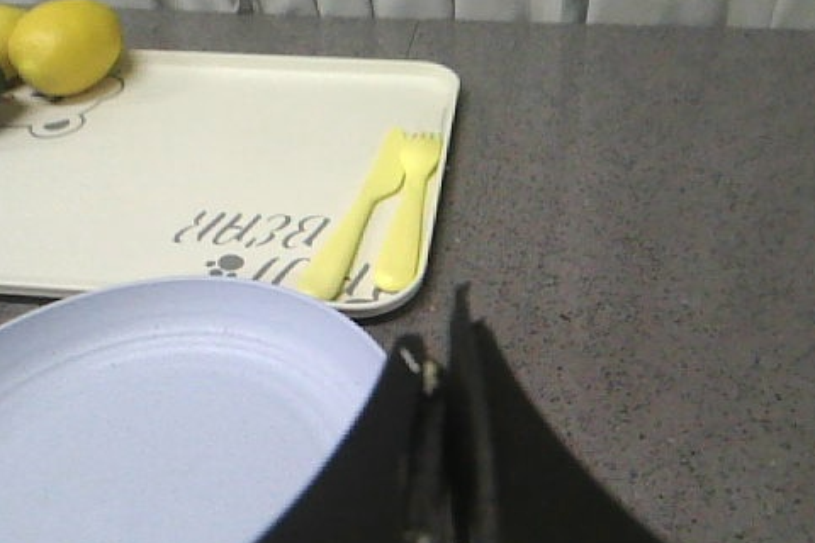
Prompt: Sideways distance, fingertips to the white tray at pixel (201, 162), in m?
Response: 0.151 m to the left.

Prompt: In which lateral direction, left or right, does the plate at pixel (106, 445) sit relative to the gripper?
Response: Left.

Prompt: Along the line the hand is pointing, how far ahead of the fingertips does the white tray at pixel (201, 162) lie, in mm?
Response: 403 mm.

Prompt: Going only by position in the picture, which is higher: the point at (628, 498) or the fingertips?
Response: The fingertips.

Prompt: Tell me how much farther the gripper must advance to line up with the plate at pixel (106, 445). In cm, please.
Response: 19.5 cm.

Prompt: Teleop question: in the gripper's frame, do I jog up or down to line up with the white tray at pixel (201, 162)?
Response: Down.

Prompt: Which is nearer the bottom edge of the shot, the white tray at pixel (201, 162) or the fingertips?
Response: The fingertips.

